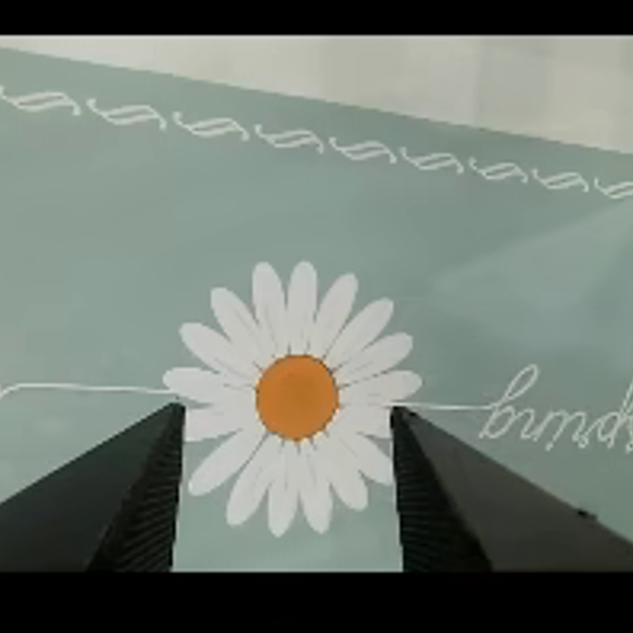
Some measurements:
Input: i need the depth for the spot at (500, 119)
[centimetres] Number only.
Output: 36.9
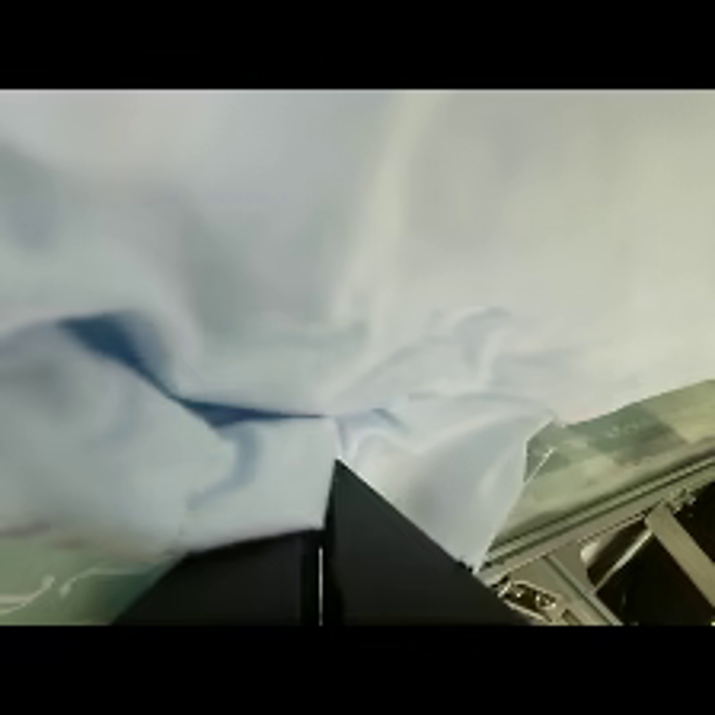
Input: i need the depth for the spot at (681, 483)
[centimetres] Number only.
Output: 54.4
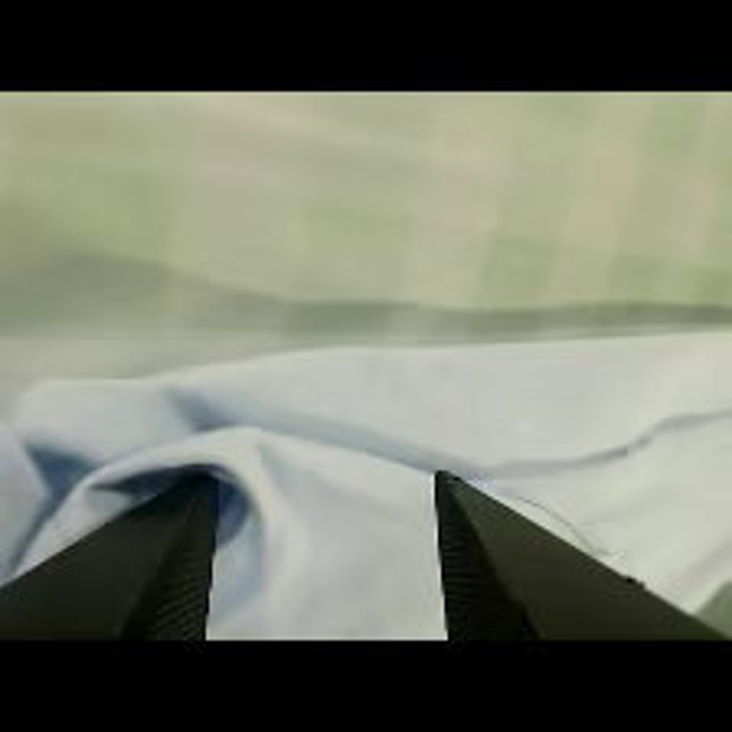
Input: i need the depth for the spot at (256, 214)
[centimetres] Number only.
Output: 20.4
